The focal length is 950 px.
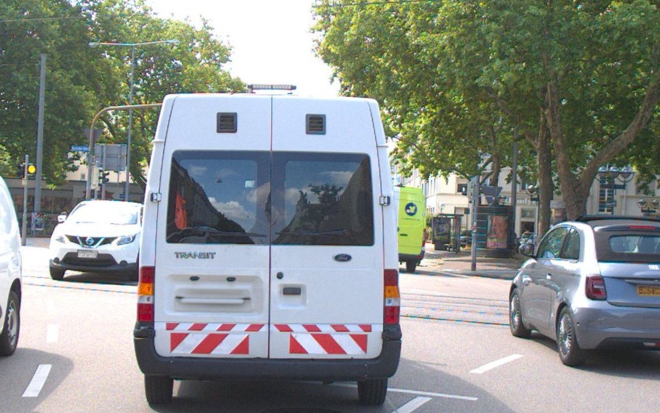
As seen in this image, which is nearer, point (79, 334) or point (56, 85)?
point (79, 334)

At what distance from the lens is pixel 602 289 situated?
9720 mm

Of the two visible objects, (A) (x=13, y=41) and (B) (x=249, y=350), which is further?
(A) (x=13, y=41)

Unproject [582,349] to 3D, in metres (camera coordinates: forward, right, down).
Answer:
(9.83, 2.58, 1.39)

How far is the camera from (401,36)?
38808mm

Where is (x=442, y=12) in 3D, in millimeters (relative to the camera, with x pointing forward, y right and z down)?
(32937, 3854, -6364)

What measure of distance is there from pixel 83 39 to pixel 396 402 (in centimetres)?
5307

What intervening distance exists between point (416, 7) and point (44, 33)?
24051mm

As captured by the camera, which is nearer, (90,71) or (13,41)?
(13,41)

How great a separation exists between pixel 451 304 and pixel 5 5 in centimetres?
4204

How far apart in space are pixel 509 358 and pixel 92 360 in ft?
14.6

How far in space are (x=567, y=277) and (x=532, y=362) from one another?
95 centimetres

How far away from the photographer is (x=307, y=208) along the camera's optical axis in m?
9.35

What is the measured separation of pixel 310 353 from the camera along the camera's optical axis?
6698 mm

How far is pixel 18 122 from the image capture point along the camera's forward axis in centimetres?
5109

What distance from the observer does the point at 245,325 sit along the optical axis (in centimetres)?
669

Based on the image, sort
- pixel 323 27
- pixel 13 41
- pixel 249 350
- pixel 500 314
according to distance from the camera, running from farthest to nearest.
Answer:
1. pixel 13 41
2. pixel 323 27
3. pixel 500 314
4. pixel 249 350

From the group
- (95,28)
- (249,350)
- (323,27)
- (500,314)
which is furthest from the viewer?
(95,28)

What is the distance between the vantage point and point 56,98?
51.9m

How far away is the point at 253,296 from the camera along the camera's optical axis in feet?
22.2

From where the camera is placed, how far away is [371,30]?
35399 millimetres

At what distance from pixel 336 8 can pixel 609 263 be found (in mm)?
27563

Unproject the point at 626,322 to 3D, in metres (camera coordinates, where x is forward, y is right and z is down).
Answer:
(9.51, 2.93, 1.09)
